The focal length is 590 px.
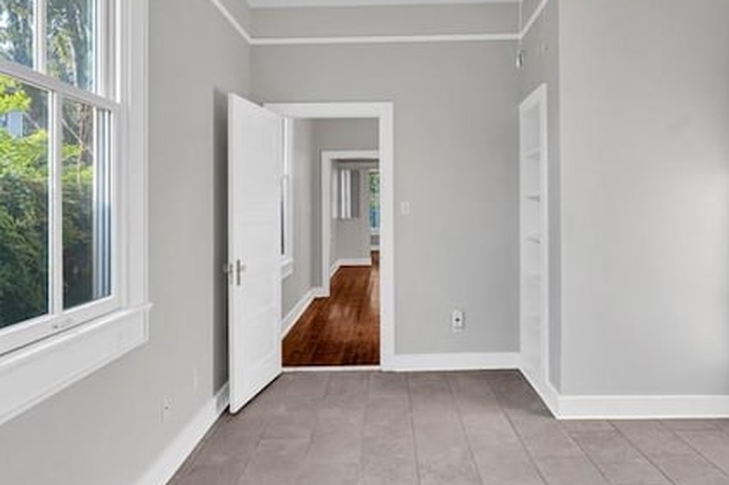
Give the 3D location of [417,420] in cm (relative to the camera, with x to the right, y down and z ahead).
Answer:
(32, 108, 357)

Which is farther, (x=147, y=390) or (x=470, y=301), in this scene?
(x=470, y=301)

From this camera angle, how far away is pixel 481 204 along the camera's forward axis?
4.59 meters

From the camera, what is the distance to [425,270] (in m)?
4.64

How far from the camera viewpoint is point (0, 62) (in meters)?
1.66

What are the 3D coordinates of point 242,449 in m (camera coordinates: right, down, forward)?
(-0.65, 1.11, 3.18)

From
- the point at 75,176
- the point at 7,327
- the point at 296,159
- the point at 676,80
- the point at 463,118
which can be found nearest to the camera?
the point at 7,327

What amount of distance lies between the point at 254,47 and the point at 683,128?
3121 mm

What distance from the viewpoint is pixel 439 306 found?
4.63 metres

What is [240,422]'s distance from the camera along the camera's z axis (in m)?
3.61

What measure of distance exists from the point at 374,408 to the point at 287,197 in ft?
10.8

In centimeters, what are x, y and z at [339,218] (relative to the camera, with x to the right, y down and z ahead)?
(-52, -52, 1256)

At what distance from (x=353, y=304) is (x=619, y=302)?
15.8ft

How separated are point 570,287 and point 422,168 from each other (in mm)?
1590

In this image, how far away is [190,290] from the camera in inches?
130

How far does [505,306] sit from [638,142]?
166 cm

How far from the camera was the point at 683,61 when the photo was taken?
346 cm

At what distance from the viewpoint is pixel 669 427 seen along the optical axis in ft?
11.1

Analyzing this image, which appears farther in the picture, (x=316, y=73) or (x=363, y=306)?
(x=363, y=306)

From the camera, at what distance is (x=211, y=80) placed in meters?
3.65

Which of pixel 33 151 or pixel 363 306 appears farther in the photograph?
pixel 363 306

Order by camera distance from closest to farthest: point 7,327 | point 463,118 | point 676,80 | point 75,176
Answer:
1. point 7,327
2. point 75,176
3. point 676,80
4. point 463,118

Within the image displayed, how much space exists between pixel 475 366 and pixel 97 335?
123 inches
